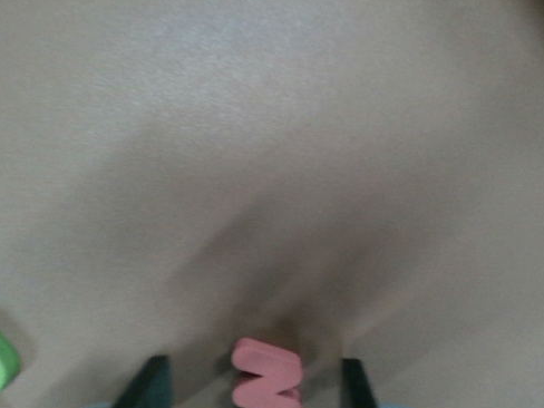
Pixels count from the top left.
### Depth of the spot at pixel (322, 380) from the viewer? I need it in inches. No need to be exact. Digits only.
6

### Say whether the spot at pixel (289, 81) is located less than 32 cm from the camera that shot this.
yes

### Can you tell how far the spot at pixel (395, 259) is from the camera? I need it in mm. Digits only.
148

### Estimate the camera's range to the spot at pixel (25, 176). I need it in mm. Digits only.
141

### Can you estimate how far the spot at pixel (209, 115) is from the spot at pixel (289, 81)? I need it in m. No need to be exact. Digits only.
0.03

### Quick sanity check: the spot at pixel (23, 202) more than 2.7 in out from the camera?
yes

